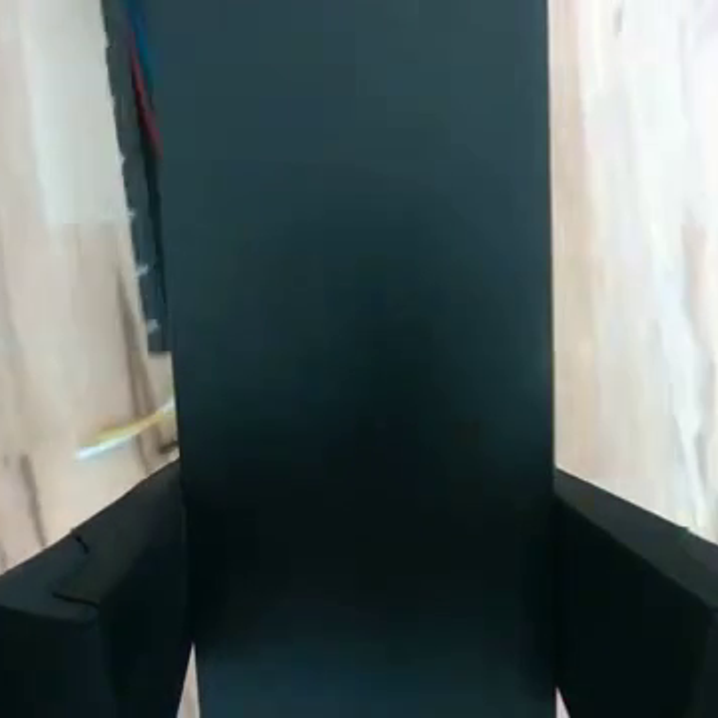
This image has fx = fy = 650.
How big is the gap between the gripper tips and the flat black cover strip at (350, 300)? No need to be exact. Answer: Looks like 0.04 m.
